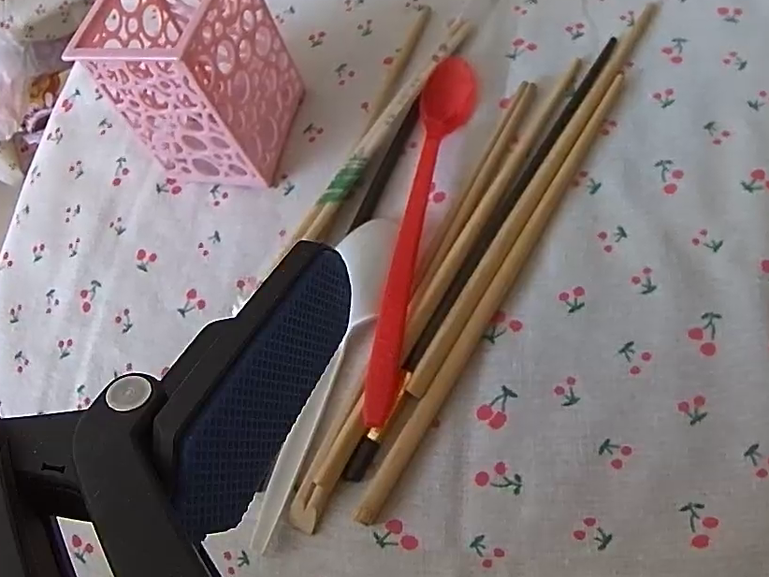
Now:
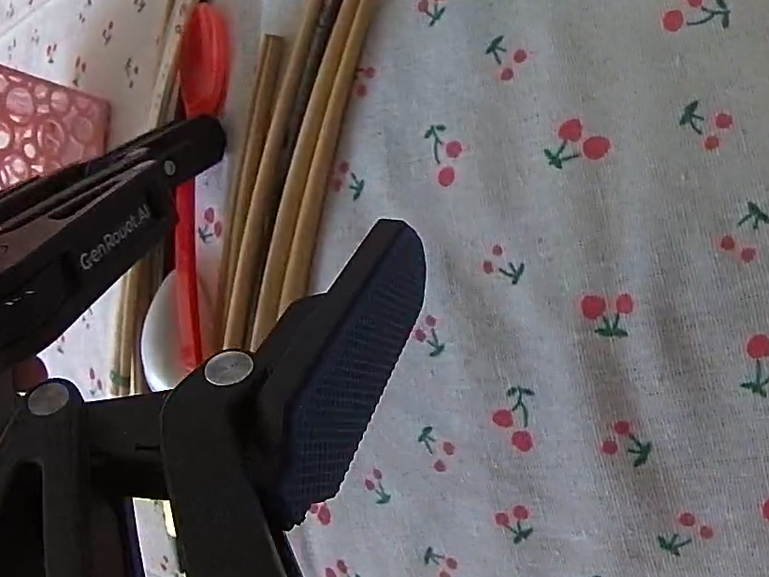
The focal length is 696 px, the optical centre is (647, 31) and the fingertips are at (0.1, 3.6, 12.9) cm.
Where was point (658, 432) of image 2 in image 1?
out of view
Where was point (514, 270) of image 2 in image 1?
[714, 244]
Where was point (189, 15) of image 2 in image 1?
[444, 58]
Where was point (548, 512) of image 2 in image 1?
[721, 400]
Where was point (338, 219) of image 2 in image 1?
[574, 204]
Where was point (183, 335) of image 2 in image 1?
[399, 264]
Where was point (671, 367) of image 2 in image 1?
out of view
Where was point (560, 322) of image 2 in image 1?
[745, 274]
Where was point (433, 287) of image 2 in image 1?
[653, 250]
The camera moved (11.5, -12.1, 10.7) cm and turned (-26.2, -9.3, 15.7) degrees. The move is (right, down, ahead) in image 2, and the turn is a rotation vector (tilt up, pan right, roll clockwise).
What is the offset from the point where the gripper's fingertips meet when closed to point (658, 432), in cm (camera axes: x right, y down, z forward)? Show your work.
In image 1: out of view, so can't triangulate
Estimated depth ≈ 15.1 cm
Right of the camera ≈ 0.3 cm
Down from the camera ≈ 9.9 cm
Offset = (right, down, depth) - fingertips = (0.3, 9.9, 15.1) - (0.1, 3.6, 12.9) = (0.2, 6.3, 2.2) cm
Between the fingers? no
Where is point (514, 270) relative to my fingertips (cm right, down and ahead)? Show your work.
In image 1: (714, 244)
Lens distortion: small
Without the rotation = (714, 244) rotated by (26.2, 9.3, -15.7) degrees = (840, -119)
Parallax in y = -119 - 270 = -389 px
Pixels from centre = -119 - 31 = -150 px
Depth = (focal length * move down - pixels from centre * move ahead) / parallax = (696 * (-12.1) - (-150) * 10.7) / (-389) = (-8421.6 - (-1605)) / (-389) = -6816.6 / (-389) = 17.5 cm
Right of the camera ≈ -3.6 cm
Down from the camera ≈ 6.4 cm
Offset = (right, down, depth) - fingertips = (-3.6, 6.4, 17.5) - (0.1, 3.6, 12.9) = (-3.7, 2.8, 4.6) cm
Between the fingers? no
